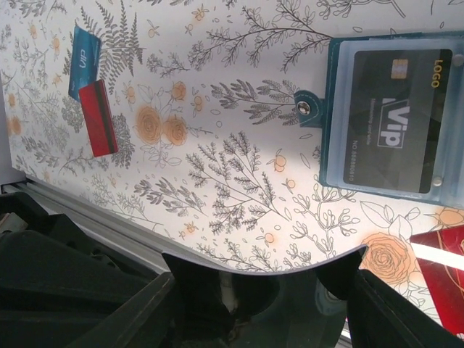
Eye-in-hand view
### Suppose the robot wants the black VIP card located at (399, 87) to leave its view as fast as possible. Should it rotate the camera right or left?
left

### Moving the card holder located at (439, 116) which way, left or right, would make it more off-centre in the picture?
right

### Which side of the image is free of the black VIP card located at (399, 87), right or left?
left

